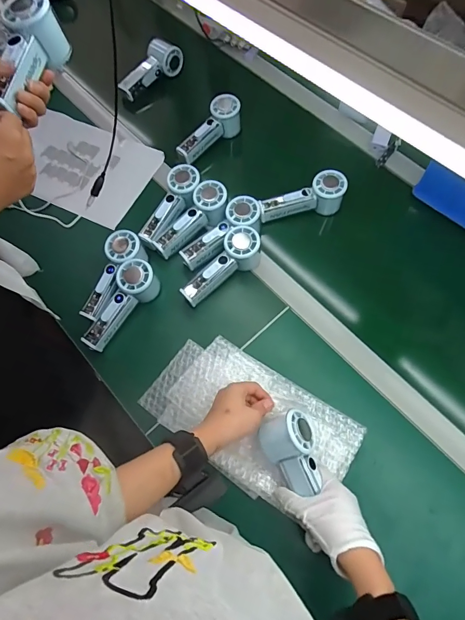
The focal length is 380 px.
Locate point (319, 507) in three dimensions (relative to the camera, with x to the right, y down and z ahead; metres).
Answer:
(0.103, 0.232, 0.444)

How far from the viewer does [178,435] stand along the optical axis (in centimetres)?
42.8

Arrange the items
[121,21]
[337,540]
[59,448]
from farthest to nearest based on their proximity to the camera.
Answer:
1. [121,21]
2. [337,540]
3. [59,448]

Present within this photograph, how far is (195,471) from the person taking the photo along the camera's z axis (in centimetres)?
42.3

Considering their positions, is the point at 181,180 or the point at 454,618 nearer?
the point at 454,618

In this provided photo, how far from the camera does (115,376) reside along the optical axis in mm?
628

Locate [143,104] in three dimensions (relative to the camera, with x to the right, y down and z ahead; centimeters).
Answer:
(-19.7, -45.4, 83.3)

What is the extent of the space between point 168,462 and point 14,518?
0.568 feet

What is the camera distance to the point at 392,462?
0.530 meters

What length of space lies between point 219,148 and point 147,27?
52.6 centimetres

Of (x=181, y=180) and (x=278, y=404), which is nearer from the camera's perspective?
(x=278, y=404)

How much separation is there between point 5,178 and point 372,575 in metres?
0.535

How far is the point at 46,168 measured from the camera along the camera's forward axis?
29.36 inches

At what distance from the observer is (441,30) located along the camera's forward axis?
73.1 cm

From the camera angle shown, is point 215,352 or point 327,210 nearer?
point 215,352

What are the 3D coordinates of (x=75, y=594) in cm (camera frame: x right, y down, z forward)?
(-6.5, 11.8, 15.7)

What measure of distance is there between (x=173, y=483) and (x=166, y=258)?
0.374 m

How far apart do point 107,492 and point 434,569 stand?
0.431 m

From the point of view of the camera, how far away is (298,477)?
0.472 meters

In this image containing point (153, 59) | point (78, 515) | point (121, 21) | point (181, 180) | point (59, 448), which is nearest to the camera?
point (78, 515)

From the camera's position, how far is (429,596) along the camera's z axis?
18.46 inches

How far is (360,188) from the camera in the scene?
849 mm

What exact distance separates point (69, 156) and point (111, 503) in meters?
0.684
